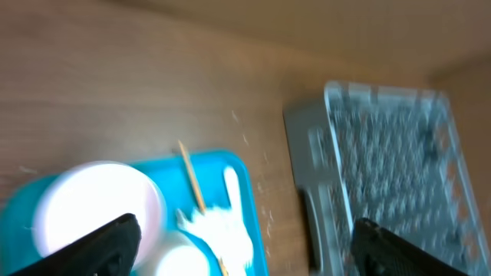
Q: Along the approach axis only, how far from the fingertips to the teal tray @ (164,169)?
A: 0.227 metres
Q: Which direction and how far sideways to align the fingertips with the thin wooden stick @ (185,153)?
A: left: 0.092 metres
Q: The teal tray @ (164,169) sideways from the fingers: how far?
A: left: 0.116 metres
